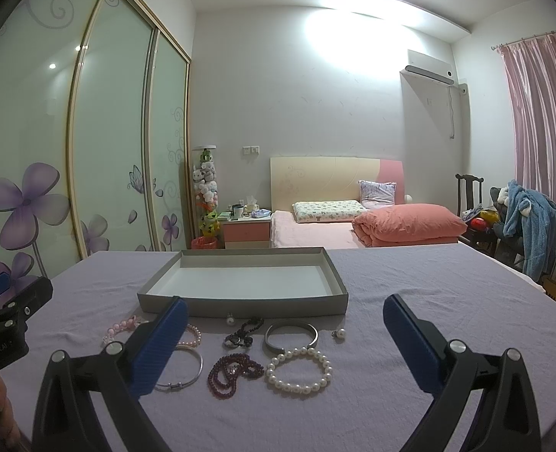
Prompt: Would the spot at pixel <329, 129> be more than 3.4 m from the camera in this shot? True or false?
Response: False

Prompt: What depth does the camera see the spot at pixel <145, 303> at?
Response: 0.32 m

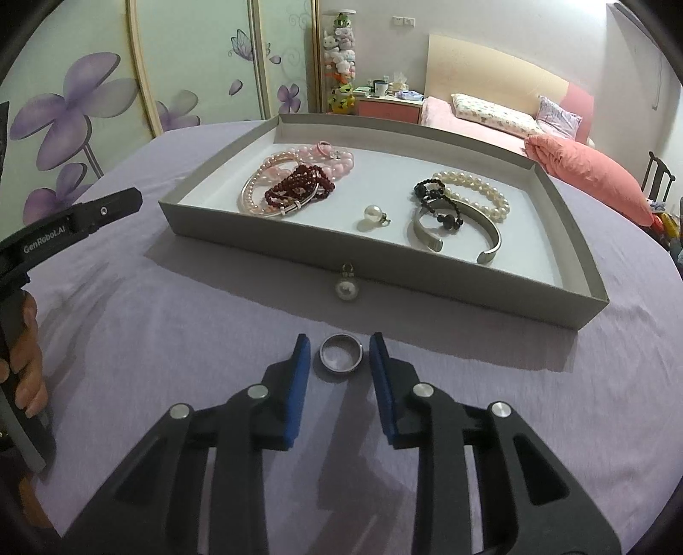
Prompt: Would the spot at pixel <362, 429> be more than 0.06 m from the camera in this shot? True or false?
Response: True

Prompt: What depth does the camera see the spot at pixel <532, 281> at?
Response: 0.11 m

